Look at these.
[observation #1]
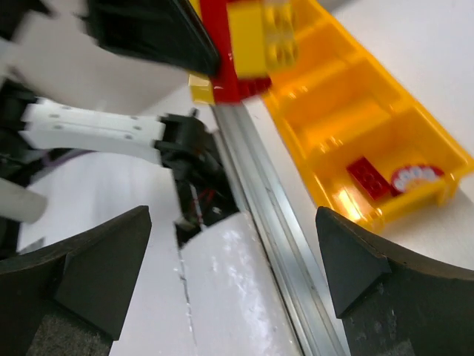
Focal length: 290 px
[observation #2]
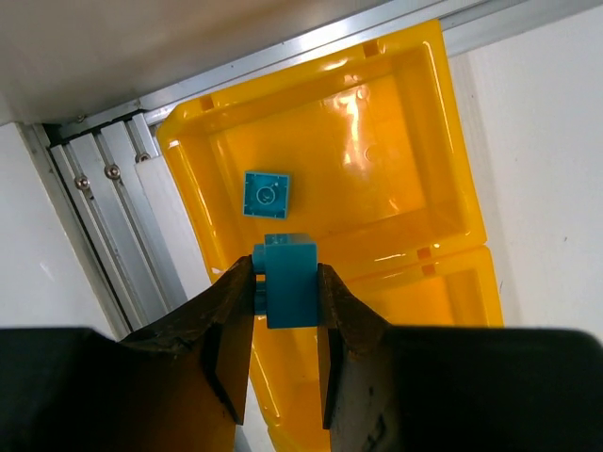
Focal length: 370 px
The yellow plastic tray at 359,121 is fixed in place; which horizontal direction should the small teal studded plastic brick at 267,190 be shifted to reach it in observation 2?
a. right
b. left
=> a
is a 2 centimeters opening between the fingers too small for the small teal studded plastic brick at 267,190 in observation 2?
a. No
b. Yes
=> b
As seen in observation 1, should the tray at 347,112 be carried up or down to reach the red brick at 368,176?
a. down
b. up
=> a
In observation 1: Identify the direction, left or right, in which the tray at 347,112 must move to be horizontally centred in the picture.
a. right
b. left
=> b
